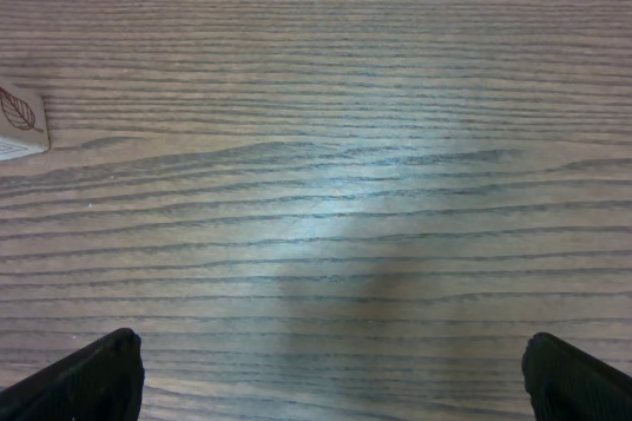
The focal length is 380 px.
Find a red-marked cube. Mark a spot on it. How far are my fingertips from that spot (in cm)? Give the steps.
Where the fingertips would meet: pixel (341, 351), depth ~ 9.5 cm
Red-marked cube: pixel (2, 116), depth ~ 17.3 cm
Forward = object depth - fingertip depth = 17.3 - 9.5 = 7.8 cm
Right of the fingertips ~ -15.5 cm
Down from the fingertips ~ -7.8 cm
Total distance = sqrt(forward**2 + right**2 + down**2) = sqrt(7.8**2 + (-15.5)**2 + (-7.8)**2) = 19.0 cm
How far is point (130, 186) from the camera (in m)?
0.19
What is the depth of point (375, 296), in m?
0.18
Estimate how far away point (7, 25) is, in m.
0.20
